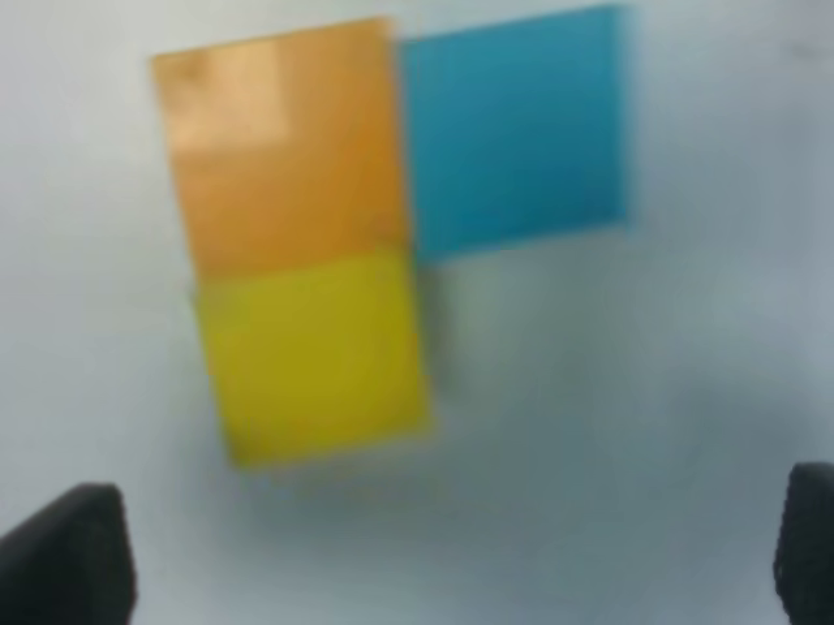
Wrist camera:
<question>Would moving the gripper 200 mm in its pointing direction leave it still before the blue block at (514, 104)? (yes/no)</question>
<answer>no</answer>
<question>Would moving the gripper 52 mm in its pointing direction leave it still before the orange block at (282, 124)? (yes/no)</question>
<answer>yes</answer>
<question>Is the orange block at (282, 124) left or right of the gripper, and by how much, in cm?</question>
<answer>left by 3.1 cm</answer>
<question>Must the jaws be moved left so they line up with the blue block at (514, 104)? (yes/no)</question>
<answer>no</answer>
